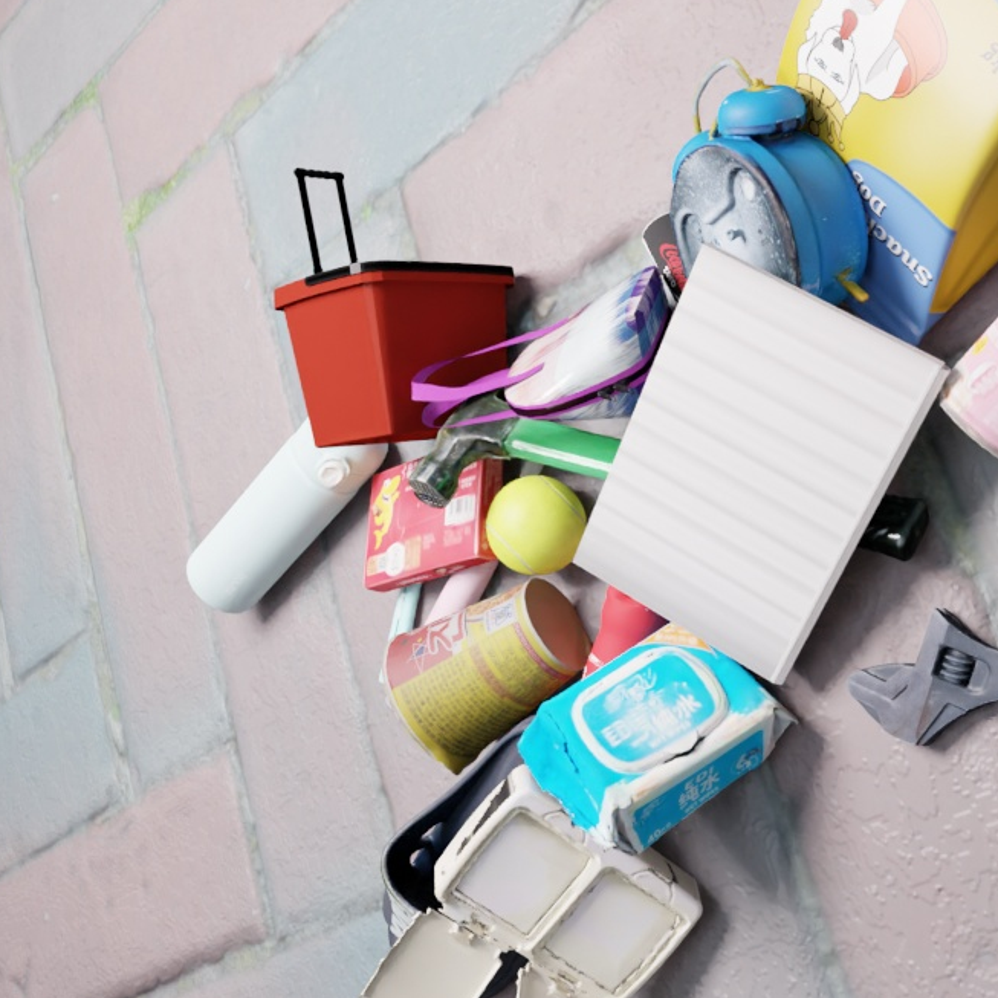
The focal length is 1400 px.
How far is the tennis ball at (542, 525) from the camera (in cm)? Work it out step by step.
Opposite edges: (484, 523), (586, 523)
Real span: about 6.7 cm
Apparent span = 586 - 484 = 102 px
Distance from the camera = focal length * real span / apparent span = 1400 * 6.7 / 102 = 92.0 cm
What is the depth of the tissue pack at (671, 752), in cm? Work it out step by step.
Opposite edges: (567, 814), (755, 676)
Real span: about 13.5 cm
Apparent span = sqrt((755 - 567)^2 + (814 - 676)^2) = 233 px
Distance from the camera = focal length * real span / apparent span = 1400 * 13.5 / 233 = 81.1 cm
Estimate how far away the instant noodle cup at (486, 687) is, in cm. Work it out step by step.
Opposite edges: (404, 723), (564, 594)
Real span: about 13.5 cm
Apparent span = sqrt((564 - 404)^2 + (723 - 594)^2) = 206 px
Distance from the camera = focal length * real span / apparent span = 1400 * 13.5 / 206 = 91.7 cm
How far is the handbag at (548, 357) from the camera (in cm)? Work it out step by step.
Opposite edges: (423, 421), (672, 307)
Real span: about 16.9 cm
Apparent span = sqrt((672 - 423)^2 + (421 - 307)^2) = 274 px
Distance from the camera = focal length * real span / apparent span = 1400 * 16.9 / 274 = 86.4 cm
